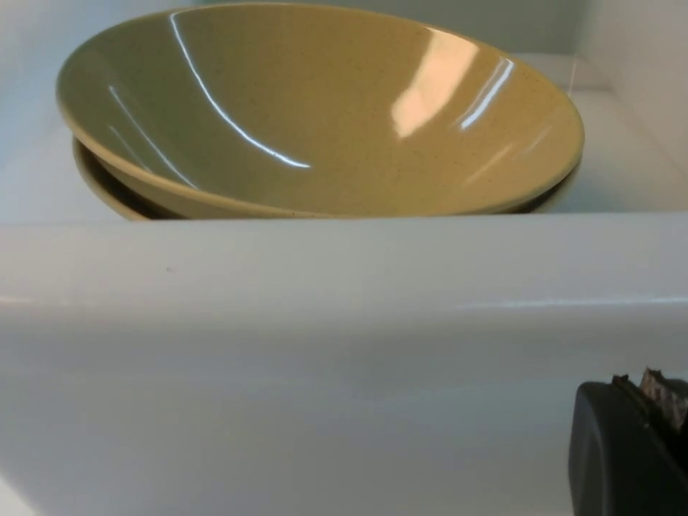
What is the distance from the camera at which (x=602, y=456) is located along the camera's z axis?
0.309 feet

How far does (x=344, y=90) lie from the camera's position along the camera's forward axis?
376 millimetres

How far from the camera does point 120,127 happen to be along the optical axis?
11.36 inches

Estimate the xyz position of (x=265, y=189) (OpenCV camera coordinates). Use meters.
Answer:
(-0.042, -0.037, 0.354)

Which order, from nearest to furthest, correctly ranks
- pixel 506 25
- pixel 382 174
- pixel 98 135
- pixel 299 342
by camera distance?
pixel 299 342 < pixel 98 135 < pixel 382 174 < pixel 506 25

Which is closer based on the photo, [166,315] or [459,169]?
[166,315]

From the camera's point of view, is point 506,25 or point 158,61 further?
point 506,25

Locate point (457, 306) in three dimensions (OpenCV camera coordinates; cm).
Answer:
(2.1, 0.9, 11.6)

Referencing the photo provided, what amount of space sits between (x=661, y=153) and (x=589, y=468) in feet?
1.302

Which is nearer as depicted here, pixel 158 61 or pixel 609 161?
pixel 158 61

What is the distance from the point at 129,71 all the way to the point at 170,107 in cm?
2.7

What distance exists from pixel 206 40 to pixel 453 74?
133 millimetres

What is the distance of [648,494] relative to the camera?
0.080 metres

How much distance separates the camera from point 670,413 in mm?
98

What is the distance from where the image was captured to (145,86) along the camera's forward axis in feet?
1.030

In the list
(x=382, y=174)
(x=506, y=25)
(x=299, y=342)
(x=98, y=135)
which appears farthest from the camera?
(x=506, y=25)

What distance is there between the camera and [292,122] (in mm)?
373

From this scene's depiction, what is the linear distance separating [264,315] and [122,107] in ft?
0.696

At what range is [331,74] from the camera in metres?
0.375

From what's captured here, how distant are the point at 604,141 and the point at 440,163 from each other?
18.2cm

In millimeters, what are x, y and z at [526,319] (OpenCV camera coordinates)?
(33, 11, 116)

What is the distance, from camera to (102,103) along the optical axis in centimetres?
28.2

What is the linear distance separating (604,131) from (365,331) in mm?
421
